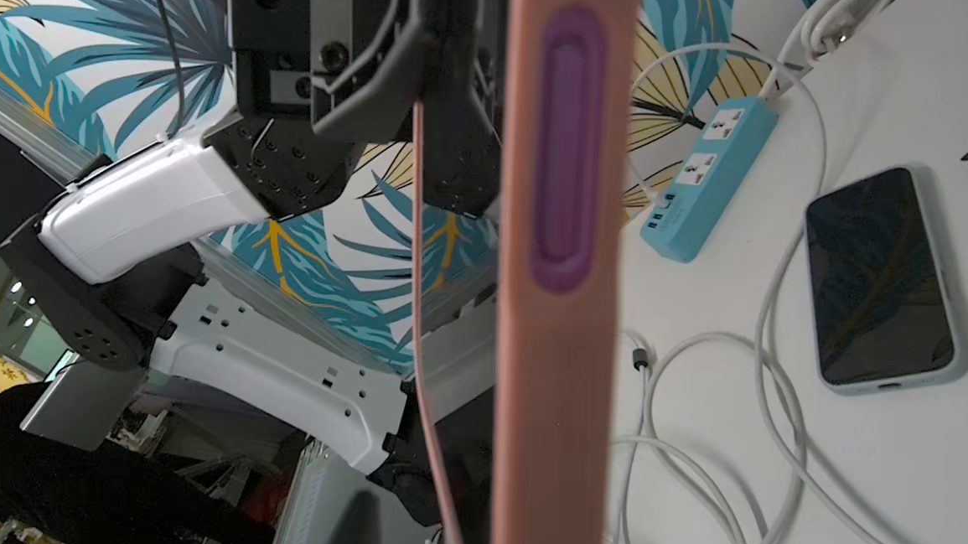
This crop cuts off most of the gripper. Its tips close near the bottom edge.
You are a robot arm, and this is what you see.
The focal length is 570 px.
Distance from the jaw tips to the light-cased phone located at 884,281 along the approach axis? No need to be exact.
approx. 9 in
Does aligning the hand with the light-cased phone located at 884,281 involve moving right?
yes
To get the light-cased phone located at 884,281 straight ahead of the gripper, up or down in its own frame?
down
